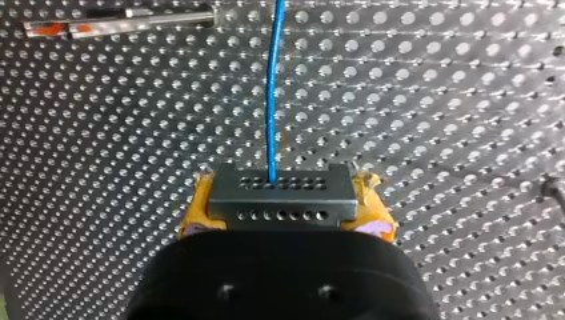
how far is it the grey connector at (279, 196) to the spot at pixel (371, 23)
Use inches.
9.0

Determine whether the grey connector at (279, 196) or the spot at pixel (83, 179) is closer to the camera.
grey connector at (279, 196)

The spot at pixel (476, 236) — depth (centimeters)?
33.9

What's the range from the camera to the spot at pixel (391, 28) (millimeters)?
298

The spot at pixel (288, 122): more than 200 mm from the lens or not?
yes

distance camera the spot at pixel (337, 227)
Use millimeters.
121

